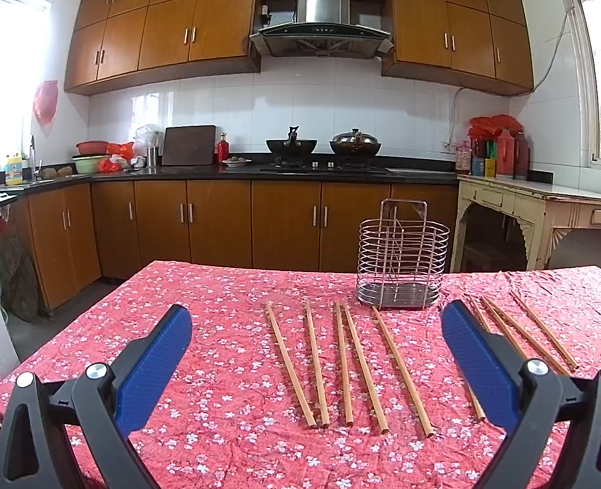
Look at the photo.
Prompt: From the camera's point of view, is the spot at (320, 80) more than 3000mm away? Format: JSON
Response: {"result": false}

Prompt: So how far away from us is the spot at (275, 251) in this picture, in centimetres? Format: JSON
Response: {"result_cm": 166.1}

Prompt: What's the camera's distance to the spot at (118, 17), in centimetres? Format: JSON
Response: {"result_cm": 143.1}

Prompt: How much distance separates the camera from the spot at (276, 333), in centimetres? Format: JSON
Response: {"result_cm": 39.6}

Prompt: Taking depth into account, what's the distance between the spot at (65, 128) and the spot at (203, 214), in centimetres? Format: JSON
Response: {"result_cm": 158.1}

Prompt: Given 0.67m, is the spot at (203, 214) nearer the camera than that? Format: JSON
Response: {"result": false}

